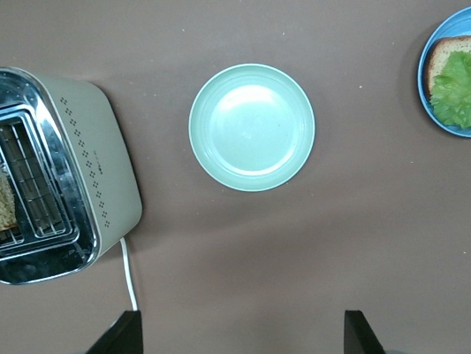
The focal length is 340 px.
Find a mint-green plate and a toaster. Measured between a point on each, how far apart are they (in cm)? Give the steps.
Mint-green plate: at (252, 118), depth ≈ 55.3 cm
Toaster: at (49, 131), depth ≈ 37.8 cm
Gap in the image plane ≈ 22.4 cm
Depth gap = 55.3 - 37.8 = 17.5 cm
Distance = sqrt(gap in the image plane^2 + depth gap^2) = sqrt(22.4^2 + 17.5^2) = 28.4 cm
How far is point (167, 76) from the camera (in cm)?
54.2
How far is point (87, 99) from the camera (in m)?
0.468
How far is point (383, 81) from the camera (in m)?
0.552
